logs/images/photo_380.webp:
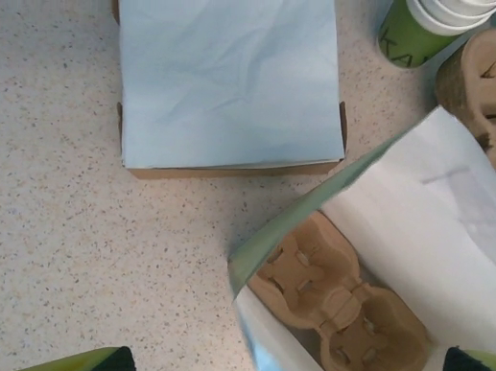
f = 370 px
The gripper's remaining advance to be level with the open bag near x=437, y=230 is 14.5 cm.
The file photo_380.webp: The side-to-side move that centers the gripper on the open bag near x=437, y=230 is 9.4 cm right.
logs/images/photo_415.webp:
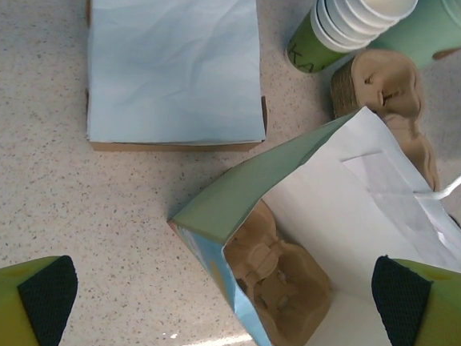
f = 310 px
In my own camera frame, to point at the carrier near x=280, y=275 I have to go down.
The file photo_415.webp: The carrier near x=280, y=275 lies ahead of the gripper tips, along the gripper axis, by 22.8 cm.
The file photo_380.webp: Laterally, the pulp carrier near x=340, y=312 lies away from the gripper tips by 5.0 cm right.
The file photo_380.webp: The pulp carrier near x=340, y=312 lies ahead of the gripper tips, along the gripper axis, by 21.6 cm.
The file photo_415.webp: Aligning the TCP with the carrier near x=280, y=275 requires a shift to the right.
